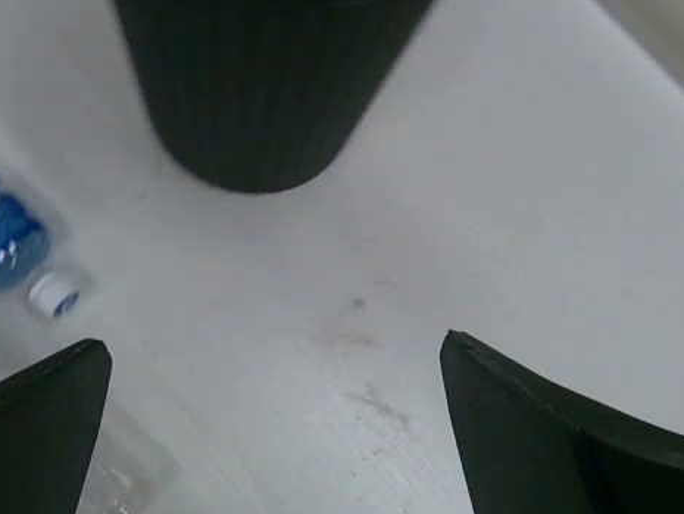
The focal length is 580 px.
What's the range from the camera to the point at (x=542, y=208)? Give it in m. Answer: About 0.551 m from the camera.
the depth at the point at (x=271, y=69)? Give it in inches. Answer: Approximately 12.1 in.
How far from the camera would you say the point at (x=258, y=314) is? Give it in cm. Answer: Close to 46.1 cm.
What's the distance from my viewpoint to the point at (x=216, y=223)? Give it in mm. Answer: 476 mm from the camera.
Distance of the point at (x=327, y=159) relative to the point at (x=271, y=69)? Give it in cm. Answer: 17.5 cm
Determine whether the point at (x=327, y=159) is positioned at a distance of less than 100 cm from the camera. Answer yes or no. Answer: Yes.
